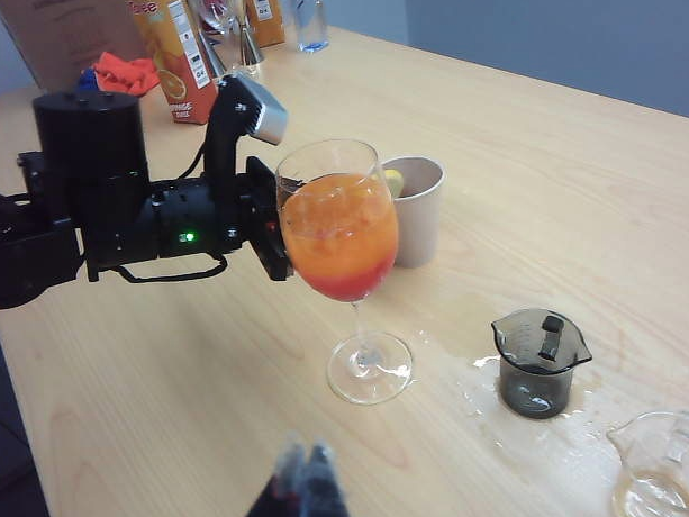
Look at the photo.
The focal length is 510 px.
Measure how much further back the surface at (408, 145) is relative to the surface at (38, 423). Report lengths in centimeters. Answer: around 25 cm
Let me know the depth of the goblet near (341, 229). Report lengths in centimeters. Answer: around 29 cm
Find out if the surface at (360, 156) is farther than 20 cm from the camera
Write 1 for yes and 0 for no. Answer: 1
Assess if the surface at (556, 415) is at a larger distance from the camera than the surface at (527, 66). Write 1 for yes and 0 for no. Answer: 0
